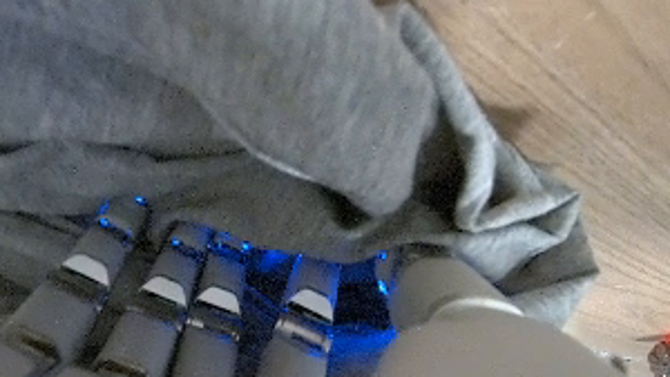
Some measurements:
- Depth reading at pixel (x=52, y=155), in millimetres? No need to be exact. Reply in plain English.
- Approximately 107 mm.
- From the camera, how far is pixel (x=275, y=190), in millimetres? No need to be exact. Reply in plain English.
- It's 121 mm away.
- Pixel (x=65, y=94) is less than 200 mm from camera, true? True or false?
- True.
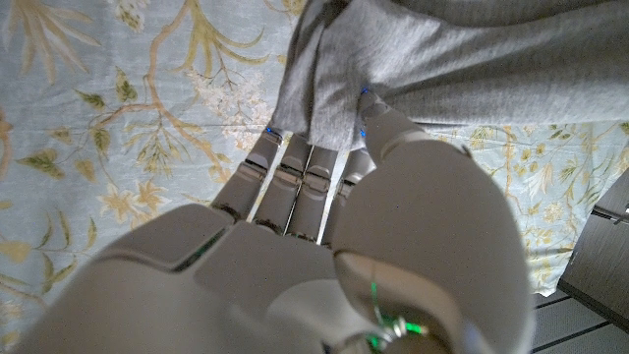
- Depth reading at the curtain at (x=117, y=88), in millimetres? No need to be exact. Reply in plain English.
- Approximately 332 mm.
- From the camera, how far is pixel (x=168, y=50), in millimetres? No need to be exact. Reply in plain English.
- It's 331 mm away.
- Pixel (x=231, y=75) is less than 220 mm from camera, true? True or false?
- False.
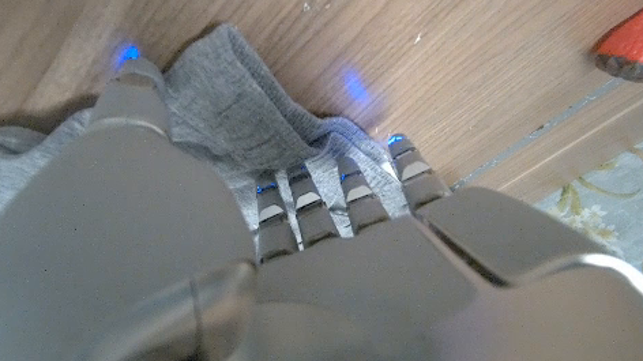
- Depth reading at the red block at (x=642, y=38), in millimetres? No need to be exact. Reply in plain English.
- Approximately 230 mm.
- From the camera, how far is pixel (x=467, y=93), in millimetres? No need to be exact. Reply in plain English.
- It's 235 mm away.
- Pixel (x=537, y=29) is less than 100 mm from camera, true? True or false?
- False.
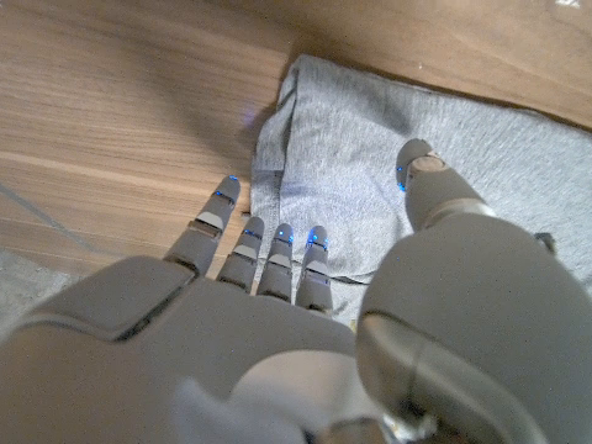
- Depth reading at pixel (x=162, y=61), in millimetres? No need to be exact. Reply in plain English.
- Approximately 143 mm.
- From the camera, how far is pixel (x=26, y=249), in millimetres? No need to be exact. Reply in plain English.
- It's 530 mm away.
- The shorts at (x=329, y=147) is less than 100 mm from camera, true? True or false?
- False.
